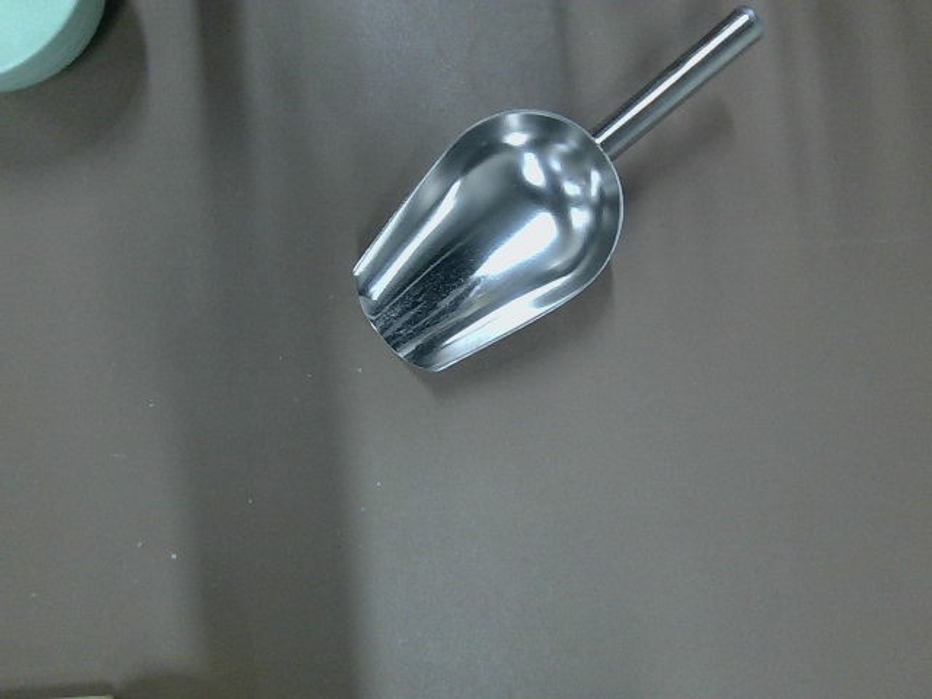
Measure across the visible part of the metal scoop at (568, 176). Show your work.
Physical span ≈ 7.8 cm
Edges: (501, 113), (619, 224)
Apparent span = √((619 - 501)² + (224 - 113)²) = 162 px
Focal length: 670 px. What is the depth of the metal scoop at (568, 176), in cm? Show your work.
Depth = focal length · physical span / apparent span = 670 · 7.8 / 162 = 32.3 cm
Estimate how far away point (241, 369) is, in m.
0.365
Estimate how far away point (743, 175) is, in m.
0.368
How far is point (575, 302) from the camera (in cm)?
36.7
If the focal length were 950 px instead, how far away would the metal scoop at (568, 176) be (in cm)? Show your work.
Depth = focal length · physical span / apparent span = 950 · 7.8 / 162 = 45.7 cm
